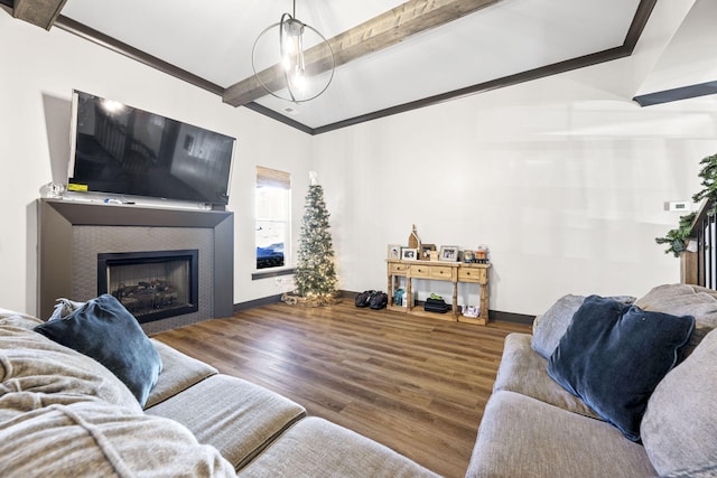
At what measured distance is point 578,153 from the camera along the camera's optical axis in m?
3.30

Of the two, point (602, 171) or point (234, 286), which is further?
point (234, 286)

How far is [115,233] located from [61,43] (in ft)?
5.95

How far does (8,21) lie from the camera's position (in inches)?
94.0

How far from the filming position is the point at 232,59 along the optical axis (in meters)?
3.29

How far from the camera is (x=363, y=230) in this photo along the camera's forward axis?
488 centimetres

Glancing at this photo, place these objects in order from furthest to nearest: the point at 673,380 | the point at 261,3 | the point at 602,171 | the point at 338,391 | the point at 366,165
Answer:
the point at 366,165
the point at 602,171
the point at 261,3
the point at 338,391
the point at 673,380

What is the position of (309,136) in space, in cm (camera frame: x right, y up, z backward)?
(-92, 195, -535)

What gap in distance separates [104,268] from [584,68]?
565 centimetres

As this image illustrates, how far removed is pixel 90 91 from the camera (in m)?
2.82

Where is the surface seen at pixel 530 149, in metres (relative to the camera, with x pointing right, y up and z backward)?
(2.16, 1.13, -3.56)

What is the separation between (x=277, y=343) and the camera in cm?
297

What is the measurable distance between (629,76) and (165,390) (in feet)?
15.7

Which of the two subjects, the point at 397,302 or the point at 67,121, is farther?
the point at 397,302

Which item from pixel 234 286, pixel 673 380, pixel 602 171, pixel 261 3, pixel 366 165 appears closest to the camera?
pixel 673 380

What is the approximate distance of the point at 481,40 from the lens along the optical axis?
2.95 metres

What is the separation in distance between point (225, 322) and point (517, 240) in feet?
12.7

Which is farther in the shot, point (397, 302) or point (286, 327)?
point (397, 302)

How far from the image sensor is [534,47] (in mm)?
3057

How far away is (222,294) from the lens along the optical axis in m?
3.84

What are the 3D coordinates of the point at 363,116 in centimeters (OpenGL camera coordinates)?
(9, 207, -479)

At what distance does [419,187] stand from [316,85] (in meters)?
2.05

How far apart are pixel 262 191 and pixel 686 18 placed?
4.67 metres
